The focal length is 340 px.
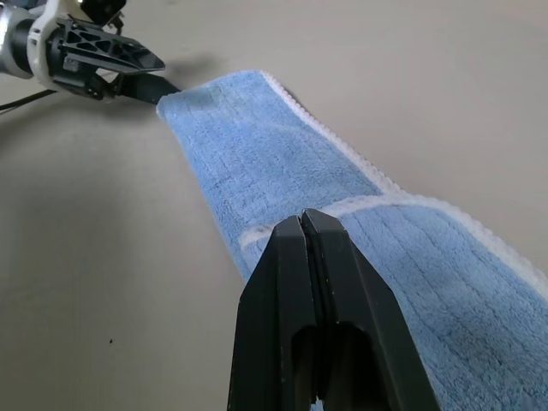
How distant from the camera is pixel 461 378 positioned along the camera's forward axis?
15.4 centimetres

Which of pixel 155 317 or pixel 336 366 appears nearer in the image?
pixel 336 366

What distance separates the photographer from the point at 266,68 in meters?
0.38

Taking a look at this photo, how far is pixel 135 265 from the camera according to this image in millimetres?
232

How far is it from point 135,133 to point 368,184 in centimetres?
22.7

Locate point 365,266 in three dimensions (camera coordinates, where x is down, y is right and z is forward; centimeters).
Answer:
(1.3, 2.0, 7.0)

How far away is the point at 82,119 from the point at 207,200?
20.8 cm

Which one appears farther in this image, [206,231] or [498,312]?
[206,231]

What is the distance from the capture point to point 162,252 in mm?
234

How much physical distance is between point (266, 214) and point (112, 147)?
0.18m

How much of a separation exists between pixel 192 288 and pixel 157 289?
0.02m

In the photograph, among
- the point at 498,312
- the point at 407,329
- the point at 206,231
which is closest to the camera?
the point at 407,329

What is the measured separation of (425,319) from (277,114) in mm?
211

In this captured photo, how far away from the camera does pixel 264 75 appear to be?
1.148 feet

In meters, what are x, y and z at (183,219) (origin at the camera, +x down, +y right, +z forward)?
(0.011, -0.063, 0.250)

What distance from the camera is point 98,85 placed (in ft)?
1.04

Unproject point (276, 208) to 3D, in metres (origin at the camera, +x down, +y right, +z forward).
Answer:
(0.002, 0.005, 0.230)

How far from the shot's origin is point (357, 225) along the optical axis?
0.21 meters

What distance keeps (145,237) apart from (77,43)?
0.615 ft

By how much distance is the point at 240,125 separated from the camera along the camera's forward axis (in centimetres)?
30.5

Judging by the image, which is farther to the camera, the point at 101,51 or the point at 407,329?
the point at 101,51

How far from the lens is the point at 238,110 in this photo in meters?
0.32

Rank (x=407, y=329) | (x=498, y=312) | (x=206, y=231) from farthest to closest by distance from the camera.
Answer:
1. (x=206, y=231)
2. (x=498, y=312)
3. (x=407, y=329)
